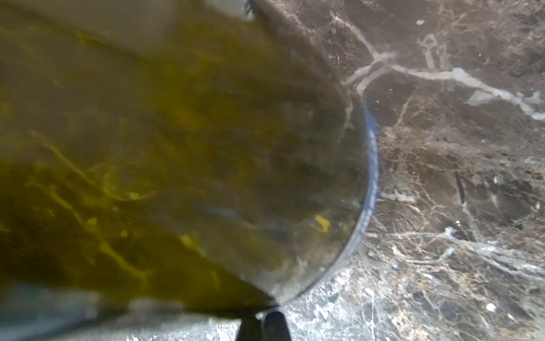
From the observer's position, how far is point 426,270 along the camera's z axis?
0.660ft

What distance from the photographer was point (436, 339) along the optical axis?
198mm

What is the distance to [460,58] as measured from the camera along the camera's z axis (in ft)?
0.66

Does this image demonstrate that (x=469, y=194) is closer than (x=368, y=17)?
Yes

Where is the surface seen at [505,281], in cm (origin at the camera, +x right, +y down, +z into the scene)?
(12.2, 5.3, 18.9)

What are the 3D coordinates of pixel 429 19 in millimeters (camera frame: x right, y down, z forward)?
(97, -87, 206)

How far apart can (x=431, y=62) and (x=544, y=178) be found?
0.270ft

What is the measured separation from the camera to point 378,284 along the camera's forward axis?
0.685 ft

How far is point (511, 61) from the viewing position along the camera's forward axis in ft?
0.63

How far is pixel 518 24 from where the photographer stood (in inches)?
7.53

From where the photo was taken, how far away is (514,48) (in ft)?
0.63

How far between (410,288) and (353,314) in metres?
0.04

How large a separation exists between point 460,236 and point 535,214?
37 mm

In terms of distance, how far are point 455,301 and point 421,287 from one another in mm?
18

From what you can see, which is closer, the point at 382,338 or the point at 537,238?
the point at 537,238

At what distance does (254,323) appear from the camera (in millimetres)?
91

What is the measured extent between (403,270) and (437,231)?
0.03 m

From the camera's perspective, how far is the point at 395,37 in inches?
8.36

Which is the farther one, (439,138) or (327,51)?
(327,51)

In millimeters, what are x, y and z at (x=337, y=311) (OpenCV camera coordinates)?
(39, 78, 216)

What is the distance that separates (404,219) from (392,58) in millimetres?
92
